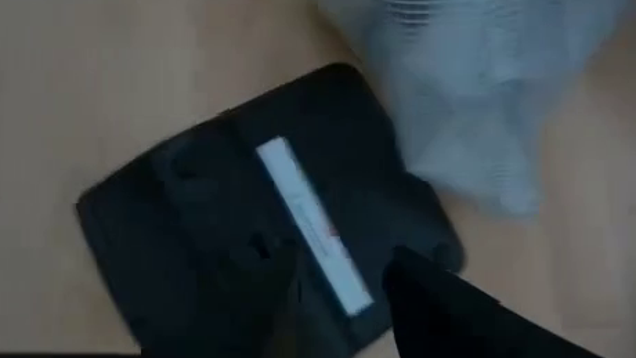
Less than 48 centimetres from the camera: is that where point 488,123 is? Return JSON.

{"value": true}

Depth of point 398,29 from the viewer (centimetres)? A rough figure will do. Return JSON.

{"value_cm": 17}

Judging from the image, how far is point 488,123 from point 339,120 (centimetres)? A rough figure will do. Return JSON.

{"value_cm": 6}

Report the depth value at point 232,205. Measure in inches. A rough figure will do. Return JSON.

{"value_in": 7}

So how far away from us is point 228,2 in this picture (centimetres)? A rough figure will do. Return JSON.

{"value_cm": 22}

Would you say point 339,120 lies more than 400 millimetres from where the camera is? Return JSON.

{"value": false}

